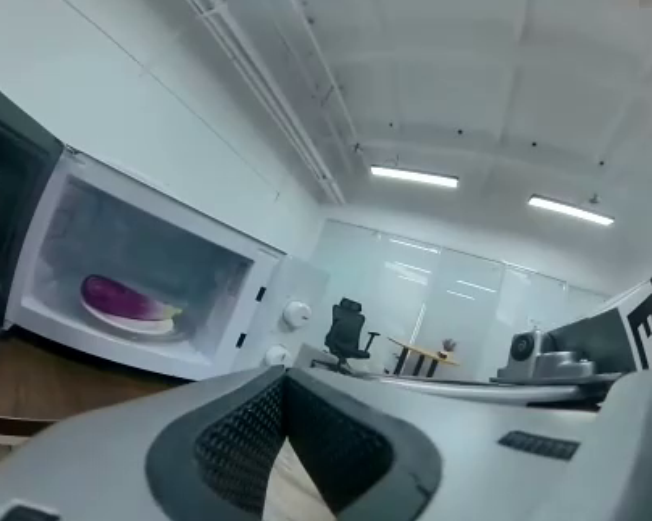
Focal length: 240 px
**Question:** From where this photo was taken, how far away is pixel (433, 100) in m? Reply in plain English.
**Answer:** 2.77 meters or so.

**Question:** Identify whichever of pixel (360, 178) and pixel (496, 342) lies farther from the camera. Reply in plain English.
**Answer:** Pixel (360, 178) is the more distant one.

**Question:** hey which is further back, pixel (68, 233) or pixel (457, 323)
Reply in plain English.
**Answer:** It would be pixel (457, 323).

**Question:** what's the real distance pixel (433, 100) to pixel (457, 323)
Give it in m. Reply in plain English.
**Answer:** Approximately 3.17 meters.

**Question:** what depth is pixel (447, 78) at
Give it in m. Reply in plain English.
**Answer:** Around 2.37 meters.

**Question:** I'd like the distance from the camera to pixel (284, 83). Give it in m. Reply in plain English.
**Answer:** Roughly 2.52 meters.

